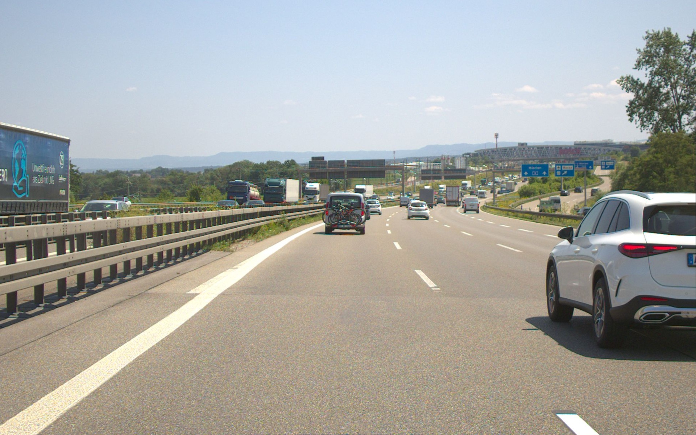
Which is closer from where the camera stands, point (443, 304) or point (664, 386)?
point (664, 386)

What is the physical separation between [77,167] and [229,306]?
36.7 metres

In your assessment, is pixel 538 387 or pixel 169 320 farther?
pixel 169 320

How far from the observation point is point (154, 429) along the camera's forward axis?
8.20m

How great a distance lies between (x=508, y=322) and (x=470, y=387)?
5536 millimetres

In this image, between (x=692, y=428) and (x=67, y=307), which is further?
(x=67, y=307)

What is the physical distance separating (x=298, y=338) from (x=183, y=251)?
15.9m

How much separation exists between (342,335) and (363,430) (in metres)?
5.69

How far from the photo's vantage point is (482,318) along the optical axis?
16.0 meters

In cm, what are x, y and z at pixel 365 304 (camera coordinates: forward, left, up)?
(1769, -28, -130)

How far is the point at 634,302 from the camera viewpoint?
1188 cm

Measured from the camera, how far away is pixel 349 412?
8.82m

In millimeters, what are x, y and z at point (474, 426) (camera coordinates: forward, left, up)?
(8317, -861, -1418)

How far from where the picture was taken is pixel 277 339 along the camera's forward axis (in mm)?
13329

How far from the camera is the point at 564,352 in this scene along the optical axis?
12.5 meters

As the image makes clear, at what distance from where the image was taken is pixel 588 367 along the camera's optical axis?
1147 cm

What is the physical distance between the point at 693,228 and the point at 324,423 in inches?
175

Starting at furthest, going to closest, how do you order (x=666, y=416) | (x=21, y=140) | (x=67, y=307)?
(x=21, y=140) → (x=67, y=307) → (x=666, y=416)

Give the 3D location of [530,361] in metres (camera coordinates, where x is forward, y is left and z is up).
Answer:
(11.73, -1.75, -1.40)

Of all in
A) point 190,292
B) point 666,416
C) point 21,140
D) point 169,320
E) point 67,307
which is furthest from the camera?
point 21,140

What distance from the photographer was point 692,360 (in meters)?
12.2

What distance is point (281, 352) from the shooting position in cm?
1222

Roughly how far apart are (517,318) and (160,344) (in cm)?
528
